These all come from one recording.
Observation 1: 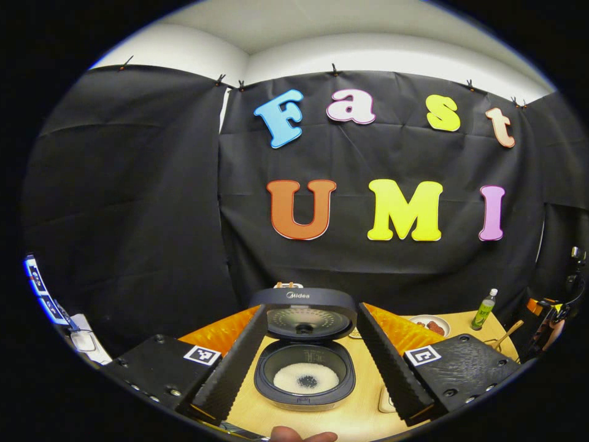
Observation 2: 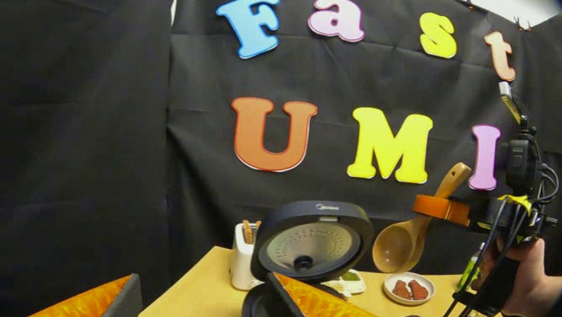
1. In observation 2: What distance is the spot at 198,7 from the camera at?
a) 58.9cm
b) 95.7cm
b
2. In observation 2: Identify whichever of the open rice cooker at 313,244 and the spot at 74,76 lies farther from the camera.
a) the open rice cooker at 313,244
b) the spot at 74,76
b
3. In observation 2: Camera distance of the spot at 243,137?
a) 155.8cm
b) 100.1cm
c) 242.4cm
b
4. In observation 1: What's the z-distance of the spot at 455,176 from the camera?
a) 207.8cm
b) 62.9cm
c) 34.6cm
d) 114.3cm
b
